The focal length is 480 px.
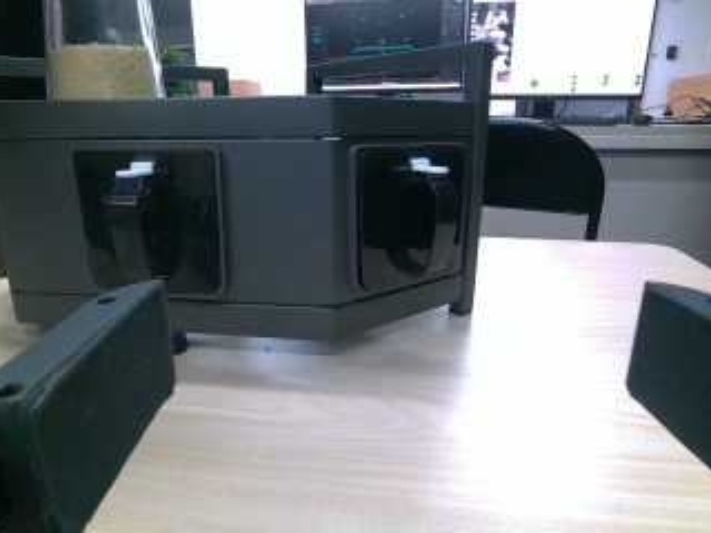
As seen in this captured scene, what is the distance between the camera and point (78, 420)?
0.214ft

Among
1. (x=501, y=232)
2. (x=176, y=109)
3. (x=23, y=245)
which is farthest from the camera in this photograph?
(x=501, y=232)

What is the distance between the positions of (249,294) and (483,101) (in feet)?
0.664

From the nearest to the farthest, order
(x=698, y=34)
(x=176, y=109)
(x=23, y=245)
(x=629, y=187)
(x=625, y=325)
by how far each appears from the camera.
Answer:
(x=176, y=109), (x=23, y=245), (x=625, y=325), (x=629, y=187), (x=698, y=34)

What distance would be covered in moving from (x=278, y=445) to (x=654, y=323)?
18.6 centimetres

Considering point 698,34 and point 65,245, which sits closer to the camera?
point 65,245

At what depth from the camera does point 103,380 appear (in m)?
0.071

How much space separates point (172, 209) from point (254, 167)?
0.057 m

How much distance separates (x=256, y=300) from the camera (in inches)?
12.09

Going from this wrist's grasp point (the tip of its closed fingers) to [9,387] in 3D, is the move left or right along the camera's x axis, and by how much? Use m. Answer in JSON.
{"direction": "left", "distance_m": 0.051}

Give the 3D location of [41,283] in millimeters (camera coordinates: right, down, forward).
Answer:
(-220, 12, 336)

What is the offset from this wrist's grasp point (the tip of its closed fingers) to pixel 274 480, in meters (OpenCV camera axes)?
(-0.044, 0.086, 0.095)

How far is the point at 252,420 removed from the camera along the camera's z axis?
25.2cm

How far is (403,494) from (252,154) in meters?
0.196

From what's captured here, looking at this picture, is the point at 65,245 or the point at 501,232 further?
the point at 501,232

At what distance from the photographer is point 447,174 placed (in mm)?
301

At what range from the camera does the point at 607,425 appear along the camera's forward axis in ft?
0.807

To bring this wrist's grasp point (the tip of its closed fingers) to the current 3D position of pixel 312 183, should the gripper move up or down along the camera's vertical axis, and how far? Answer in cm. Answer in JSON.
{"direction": "up", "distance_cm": 5.4}

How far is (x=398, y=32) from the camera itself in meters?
1.863

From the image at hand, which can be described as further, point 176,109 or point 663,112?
point 663,112

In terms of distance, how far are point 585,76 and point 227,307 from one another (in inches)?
70.80

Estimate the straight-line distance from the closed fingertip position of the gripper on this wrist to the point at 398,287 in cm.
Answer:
21.5

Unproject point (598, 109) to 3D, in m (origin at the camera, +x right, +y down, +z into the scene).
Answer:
(0.923, -0.595, 1.827)

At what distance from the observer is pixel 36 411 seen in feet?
0.188

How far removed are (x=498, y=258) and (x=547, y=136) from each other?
461mm

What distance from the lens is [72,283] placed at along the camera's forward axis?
33.2 cm

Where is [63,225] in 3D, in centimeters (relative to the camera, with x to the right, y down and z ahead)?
(-19.5, -2.7, 32.0)
